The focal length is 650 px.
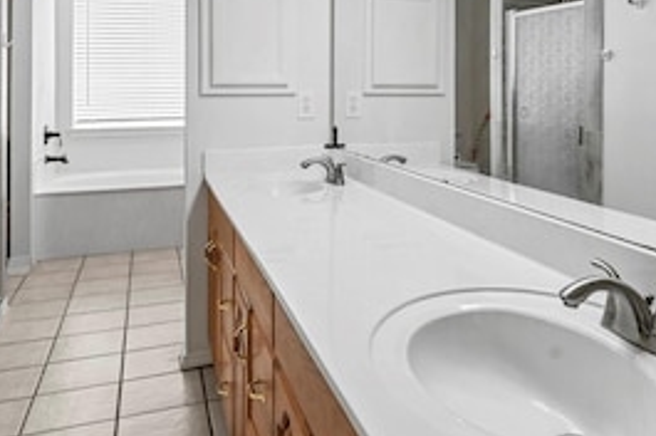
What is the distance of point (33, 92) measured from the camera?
4.41 metres

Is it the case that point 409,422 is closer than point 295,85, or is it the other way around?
point 409,422

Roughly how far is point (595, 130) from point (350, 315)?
60 centimetres

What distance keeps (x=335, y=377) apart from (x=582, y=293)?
1.11 ft

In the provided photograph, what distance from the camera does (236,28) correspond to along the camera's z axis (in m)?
2.72

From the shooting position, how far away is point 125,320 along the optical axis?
3.56 meters

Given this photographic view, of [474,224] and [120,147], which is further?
[120,147]

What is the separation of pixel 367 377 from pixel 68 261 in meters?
4.21

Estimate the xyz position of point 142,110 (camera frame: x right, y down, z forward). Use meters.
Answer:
(-1.46, -0.91, 5.36)

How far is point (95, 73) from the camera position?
522cm

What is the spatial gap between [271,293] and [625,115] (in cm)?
75

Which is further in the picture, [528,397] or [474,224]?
[474,224]

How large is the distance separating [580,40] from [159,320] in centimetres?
280

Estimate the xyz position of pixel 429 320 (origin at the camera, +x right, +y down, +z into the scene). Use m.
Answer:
(0.17, 0.15, 1.06)

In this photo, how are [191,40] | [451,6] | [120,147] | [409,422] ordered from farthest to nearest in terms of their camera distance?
[120,147], [191,40], [451,6], [409,422]

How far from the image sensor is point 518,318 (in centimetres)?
109

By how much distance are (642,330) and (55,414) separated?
2281mm

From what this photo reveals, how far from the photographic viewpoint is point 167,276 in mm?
4294

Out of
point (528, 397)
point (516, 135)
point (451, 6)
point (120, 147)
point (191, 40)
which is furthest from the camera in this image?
point (120, 147)

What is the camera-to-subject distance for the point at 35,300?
3.93m

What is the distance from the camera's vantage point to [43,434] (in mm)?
2513

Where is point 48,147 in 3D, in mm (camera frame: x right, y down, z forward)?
(-2064, -584, 5172)

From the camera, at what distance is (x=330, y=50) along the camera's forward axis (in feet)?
9.33
